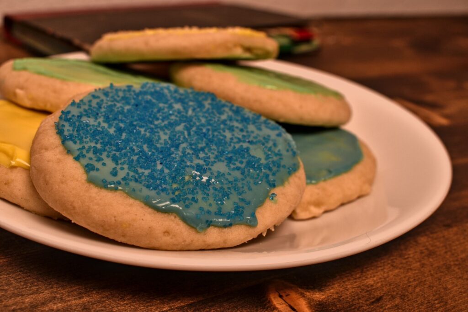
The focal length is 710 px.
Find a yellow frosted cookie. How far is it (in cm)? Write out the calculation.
Location: (183, 45)
Endpoints: (91, 46), (276, 44)
Apparent span = sqrt((276 - 91)^2 + (46 - 44)^2) = 185 px
Physical span: about 7.3 cm
Depth = focal length * physical span / apparent span = 710 * 7.3 / 185 = 28.0 cm
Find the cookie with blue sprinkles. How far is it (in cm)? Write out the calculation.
Location: (167, 167)
Endpoints: (31, 152), (304, 183)
Apparent span = sqrt((304 - 31)^2 + (183 - 152)^2) = 275 px
Physical span: about 8.8 cm
Depth = focal length * physical span / apparent span = 710 * 8.8 / 275 = 22.7 cm
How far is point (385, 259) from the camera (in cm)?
24.2
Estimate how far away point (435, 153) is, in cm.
28.3
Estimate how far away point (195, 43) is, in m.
0.273
